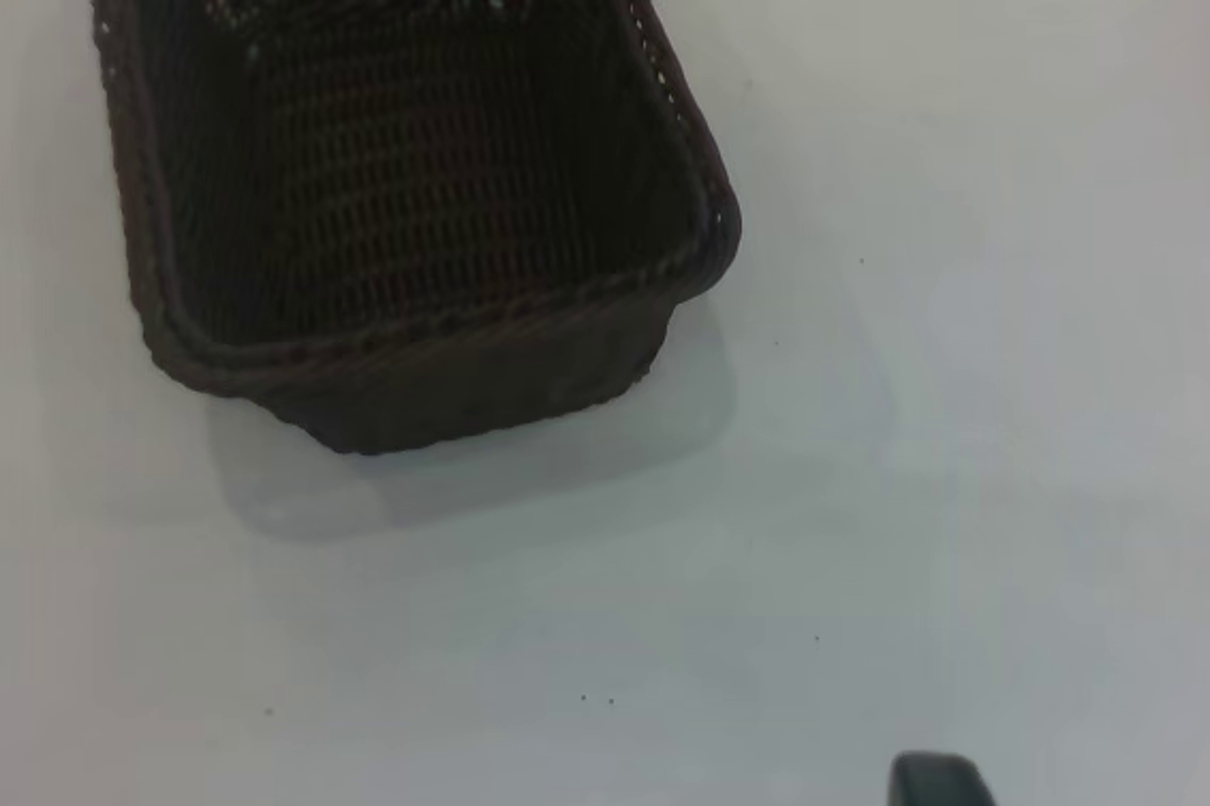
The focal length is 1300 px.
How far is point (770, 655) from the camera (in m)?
0.471
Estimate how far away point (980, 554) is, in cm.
49.6
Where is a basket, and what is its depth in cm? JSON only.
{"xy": [420, 223], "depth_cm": 54.2}
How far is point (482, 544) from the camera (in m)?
0.488
